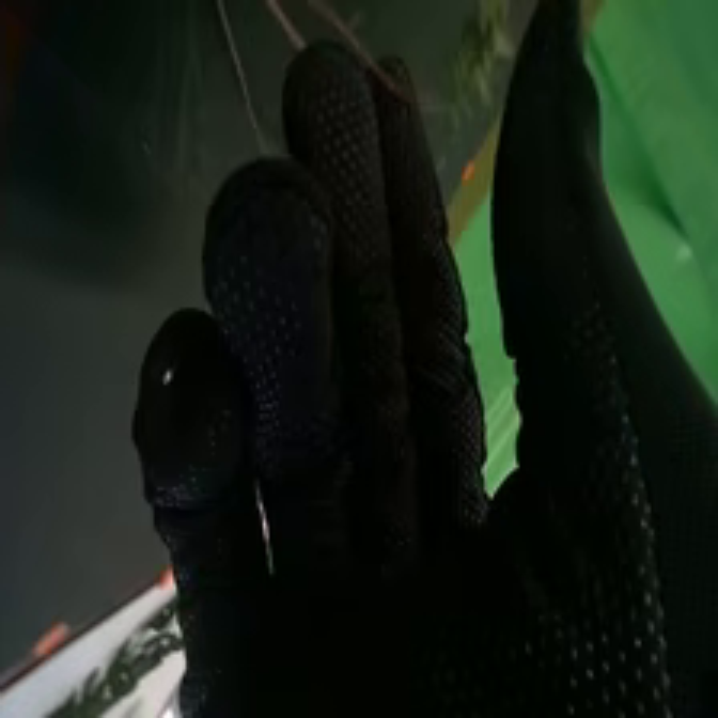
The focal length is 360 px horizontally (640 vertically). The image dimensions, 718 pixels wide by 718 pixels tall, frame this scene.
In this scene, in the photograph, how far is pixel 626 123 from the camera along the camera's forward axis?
101.2cm

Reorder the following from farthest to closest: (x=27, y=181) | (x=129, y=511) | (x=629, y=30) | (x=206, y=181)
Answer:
(x=629, y=30) > (x=129, y=511) > (x=206, y=181) > (x=27, y=181)

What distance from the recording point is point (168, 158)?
0.119 m

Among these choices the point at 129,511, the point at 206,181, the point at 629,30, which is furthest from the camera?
the point at 629,30

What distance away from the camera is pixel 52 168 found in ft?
0.318

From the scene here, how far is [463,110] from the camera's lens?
0.238m

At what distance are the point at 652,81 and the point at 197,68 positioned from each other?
4.143 ft

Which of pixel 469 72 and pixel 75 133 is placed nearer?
pixel 75 133

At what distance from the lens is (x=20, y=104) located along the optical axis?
87mm

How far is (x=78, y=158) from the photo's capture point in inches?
3.95

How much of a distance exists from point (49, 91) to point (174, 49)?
1.23 inches

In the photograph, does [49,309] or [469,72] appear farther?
[469,72]

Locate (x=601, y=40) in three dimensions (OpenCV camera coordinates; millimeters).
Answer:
(668, -499, 1005)

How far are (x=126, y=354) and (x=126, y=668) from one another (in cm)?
21.7

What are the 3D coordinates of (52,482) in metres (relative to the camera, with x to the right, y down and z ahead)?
(-0.122, 0.028, 0.141)

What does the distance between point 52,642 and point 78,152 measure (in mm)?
164

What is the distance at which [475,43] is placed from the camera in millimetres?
213

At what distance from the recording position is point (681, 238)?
1.000m

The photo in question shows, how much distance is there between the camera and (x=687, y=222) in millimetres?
991

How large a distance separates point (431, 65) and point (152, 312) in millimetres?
152

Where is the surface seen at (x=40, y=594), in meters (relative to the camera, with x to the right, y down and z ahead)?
(-0.145, 0.060, 0.162)

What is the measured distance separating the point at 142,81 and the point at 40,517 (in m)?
0.111

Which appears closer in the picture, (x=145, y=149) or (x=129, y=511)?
(x=145, y=149)
